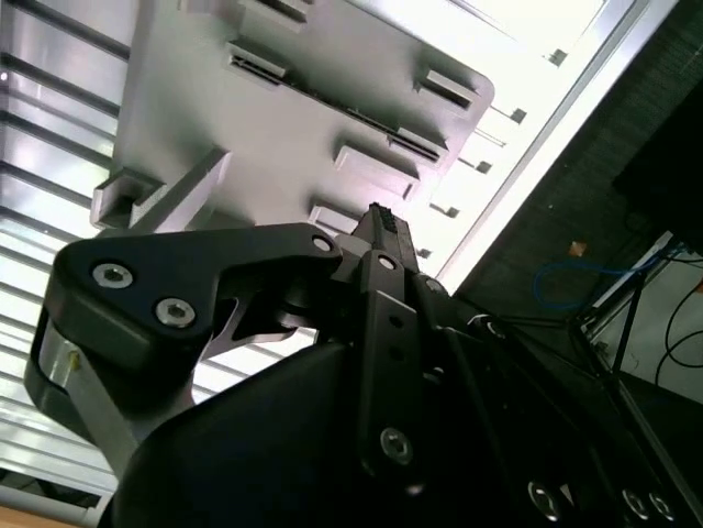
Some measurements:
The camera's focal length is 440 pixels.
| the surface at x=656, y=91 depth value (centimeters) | 101.8 |
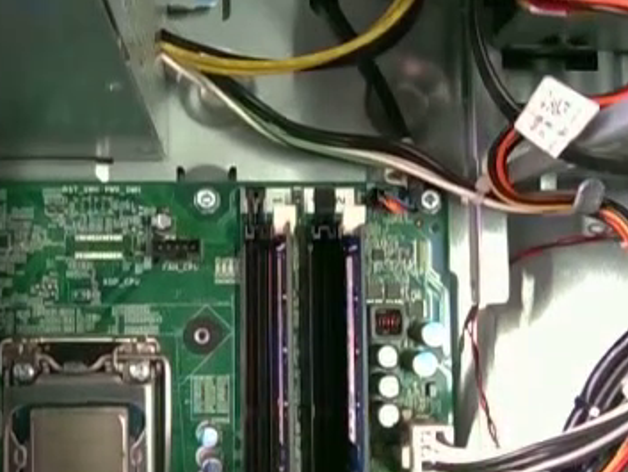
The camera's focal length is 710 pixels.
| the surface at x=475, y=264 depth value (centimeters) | 24.4 |
